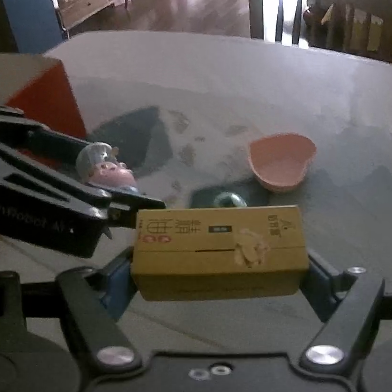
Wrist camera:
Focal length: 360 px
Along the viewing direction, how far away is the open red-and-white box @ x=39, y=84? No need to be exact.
Its depth is about 32 centimetres.
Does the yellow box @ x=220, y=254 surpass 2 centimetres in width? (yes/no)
Yes.
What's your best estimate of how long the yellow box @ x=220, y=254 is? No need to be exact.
It's about 6 centimetres long.
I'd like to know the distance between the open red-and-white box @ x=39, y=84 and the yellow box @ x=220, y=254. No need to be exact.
About 30 centimetres apart.
